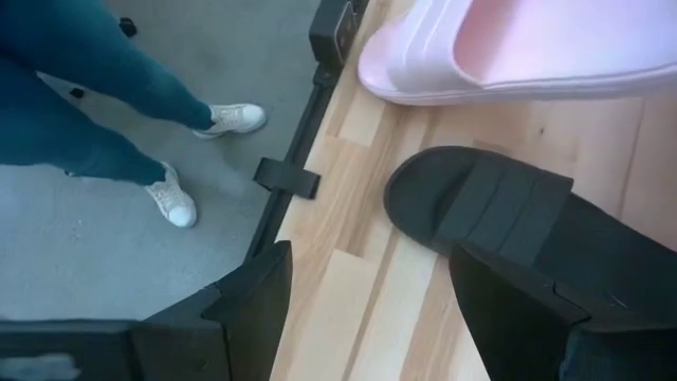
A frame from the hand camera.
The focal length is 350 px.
You're trying to reach the dark slide @ x=471, y=196. Move left or right? Return JSON. Answer: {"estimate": "right"}
Question for the scene: gripper goes 400 mm ahead in its facing direction — is the dark slide @ x=471, y=196 still beyond it? Return JSON. Answer: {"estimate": false}
